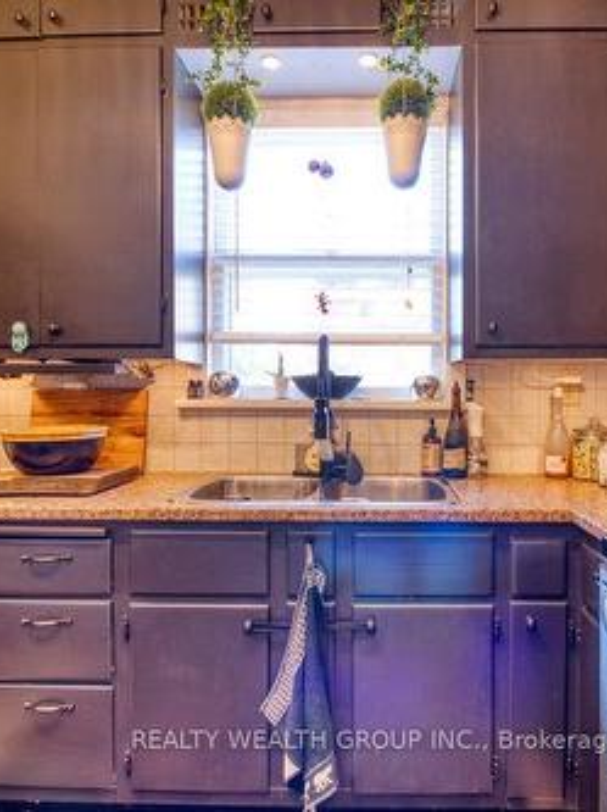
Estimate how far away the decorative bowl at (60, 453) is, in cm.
201.0
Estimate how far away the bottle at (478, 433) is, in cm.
228.3
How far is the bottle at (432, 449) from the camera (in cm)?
224.8
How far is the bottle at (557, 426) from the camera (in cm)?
226.0
